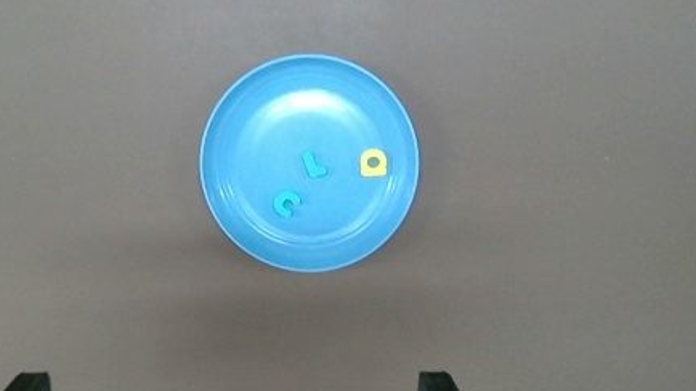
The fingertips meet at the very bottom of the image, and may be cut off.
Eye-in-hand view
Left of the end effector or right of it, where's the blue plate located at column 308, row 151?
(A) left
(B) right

B

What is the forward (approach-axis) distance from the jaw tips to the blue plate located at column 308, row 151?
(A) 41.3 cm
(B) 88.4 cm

A

